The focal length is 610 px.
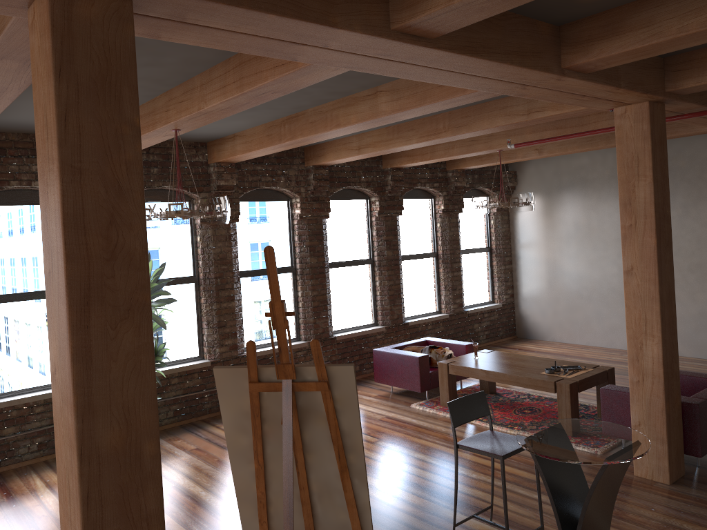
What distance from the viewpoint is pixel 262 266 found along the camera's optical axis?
8.30 meters

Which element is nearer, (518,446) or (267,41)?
(267,41)

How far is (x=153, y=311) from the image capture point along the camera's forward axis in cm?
670

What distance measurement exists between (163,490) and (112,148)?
13.7 feet

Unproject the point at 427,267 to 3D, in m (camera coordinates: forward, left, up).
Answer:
(10.32, -1.24, -0.52)

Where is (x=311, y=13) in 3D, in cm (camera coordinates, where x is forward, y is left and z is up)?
(261, 18, 95)

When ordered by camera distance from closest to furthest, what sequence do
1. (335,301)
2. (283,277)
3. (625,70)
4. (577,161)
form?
(625,70), (283,277), (335,301), (577,161)

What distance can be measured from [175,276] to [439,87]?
4371 mm

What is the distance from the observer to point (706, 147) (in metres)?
8.85

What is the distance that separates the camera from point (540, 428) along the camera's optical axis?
12.2 feet

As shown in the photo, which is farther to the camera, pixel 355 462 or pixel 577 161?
pixel 577 161

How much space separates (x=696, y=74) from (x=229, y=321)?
570 centimetres

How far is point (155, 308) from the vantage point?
639cm

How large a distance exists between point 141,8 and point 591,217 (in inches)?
366

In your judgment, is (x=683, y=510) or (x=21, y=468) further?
(x=21, y=468)

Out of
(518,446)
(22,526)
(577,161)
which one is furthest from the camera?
(577,161)

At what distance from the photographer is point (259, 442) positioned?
3027mm

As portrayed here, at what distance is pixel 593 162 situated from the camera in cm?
1020

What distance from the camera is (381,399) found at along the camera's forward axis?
25.9 ft

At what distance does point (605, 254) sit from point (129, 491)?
9.38m

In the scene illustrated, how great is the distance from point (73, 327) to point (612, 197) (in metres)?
9.50

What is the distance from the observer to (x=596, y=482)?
3.26 m

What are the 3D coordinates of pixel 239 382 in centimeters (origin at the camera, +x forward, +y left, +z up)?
(296, 55, -71)
